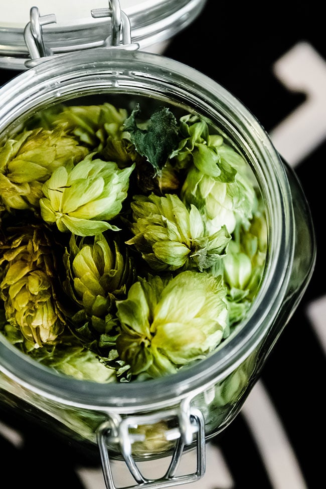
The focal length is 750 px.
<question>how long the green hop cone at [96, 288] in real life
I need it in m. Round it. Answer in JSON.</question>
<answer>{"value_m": 0.04}</answer>
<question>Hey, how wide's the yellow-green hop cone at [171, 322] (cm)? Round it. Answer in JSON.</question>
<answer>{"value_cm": 3}</answer>
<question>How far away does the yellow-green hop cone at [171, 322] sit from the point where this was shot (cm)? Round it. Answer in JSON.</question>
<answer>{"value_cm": 22}</answer>
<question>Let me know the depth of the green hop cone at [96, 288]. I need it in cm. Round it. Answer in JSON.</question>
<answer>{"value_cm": 22}</answer>
